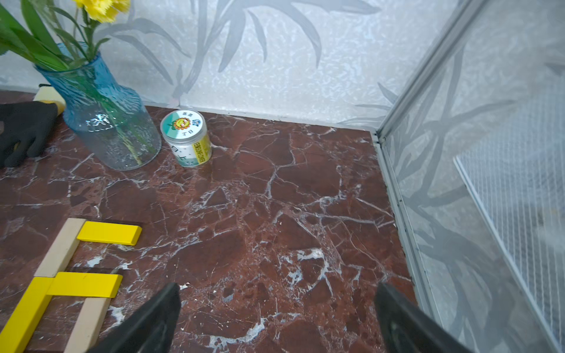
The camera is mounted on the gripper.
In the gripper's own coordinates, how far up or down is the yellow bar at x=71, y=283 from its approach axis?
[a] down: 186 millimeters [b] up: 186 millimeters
a
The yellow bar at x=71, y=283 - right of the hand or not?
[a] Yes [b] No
b
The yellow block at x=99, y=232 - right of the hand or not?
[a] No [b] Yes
a
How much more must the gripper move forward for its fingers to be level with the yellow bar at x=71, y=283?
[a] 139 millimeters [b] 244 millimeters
a
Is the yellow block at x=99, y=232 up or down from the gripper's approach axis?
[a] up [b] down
b
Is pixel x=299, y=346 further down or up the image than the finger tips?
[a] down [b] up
a
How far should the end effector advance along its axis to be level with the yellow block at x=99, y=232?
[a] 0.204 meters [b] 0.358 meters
a
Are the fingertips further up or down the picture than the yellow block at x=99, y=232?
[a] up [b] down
b
